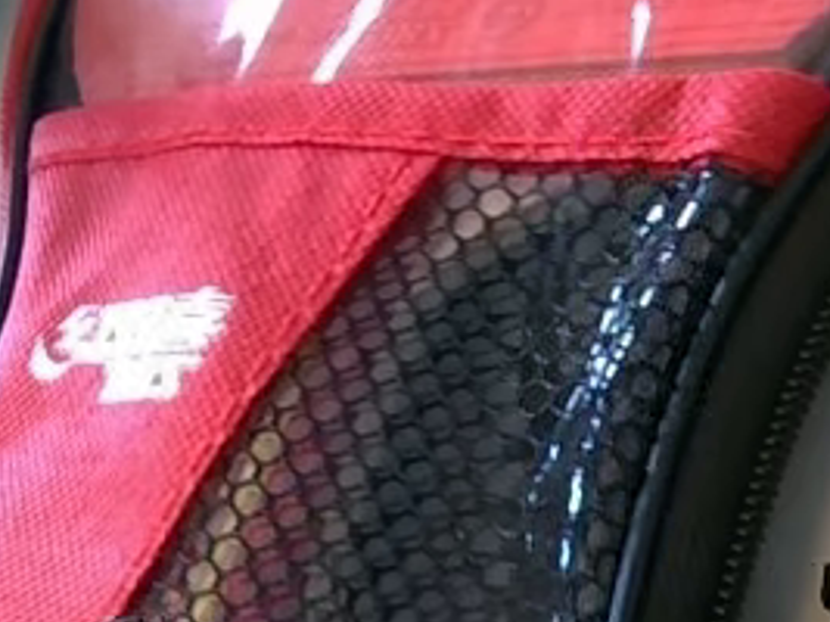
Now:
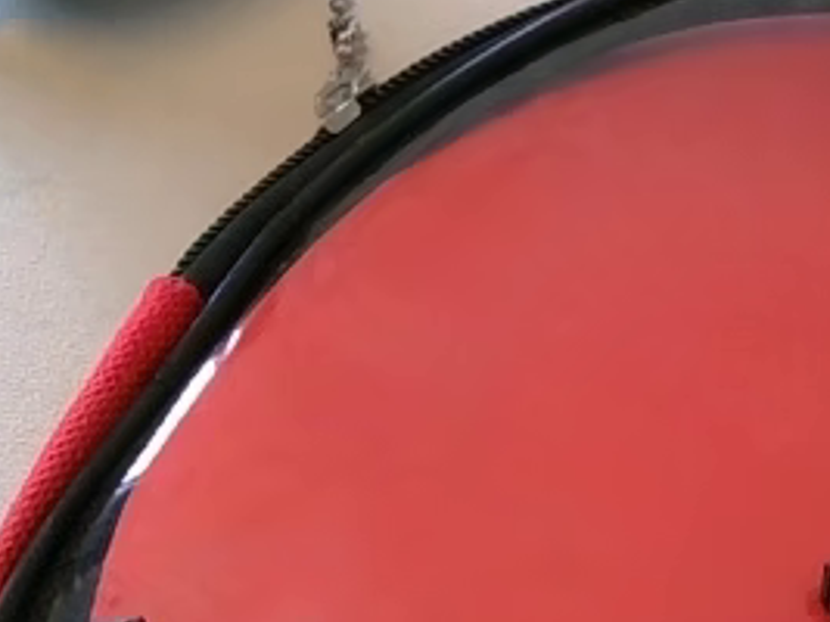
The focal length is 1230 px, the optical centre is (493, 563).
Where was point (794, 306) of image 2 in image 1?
out of view
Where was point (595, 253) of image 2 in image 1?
out of view
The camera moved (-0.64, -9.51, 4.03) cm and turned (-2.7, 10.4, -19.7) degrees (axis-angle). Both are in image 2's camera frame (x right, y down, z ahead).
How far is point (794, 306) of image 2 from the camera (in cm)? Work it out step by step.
In image 1: out of view, so can't triangulate
Depth ~ 14.4 cm
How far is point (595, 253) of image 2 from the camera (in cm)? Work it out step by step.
In image 1: out of view, so can't triangulate
Depth ~ 14.8 cm
